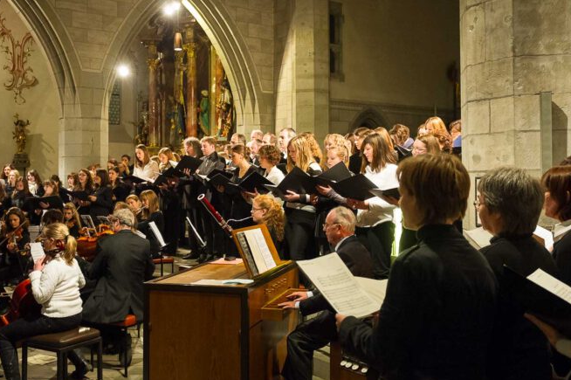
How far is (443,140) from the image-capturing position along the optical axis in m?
6.02

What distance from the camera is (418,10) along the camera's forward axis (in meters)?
15.6

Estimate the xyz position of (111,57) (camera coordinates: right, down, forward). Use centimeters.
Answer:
(-338, -256, 1232)

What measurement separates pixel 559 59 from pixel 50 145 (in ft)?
48.4

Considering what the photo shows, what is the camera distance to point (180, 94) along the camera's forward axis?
17.0 meters

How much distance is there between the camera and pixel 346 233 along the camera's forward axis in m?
3.97

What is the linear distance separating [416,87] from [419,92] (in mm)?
162

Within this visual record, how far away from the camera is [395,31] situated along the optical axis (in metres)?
15.2

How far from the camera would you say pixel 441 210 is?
1.82 meters

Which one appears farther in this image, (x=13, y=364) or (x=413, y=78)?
(x=413, y=78)

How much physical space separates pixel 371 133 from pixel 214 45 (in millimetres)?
9271

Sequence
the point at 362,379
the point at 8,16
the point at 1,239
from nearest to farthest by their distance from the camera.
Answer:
the point at 362,379
the point at 1,239
the point at 8,16

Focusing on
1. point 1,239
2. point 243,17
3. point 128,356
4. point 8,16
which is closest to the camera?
point 128,356

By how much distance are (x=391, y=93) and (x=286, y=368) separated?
1194 cm

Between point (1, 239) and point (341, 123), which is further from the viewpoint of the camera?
point (341, 123)

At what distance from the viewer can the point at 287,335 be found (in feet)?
13.5

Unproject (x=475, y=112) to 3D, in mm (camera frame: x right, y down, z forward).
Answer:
(1540, -626, 5210)

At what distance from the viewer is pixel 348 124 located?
1393 cm

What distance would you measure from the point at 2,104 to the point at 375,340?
55.8ft

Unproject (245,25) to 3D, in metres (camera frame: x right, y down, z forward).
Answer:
(-0.86, -3.50, 13.72)

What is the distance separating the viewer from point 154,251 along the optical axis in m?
6.66

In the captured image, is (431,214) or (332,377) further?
(332,377)

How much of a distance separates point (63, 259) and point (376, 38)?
11554 millimetres
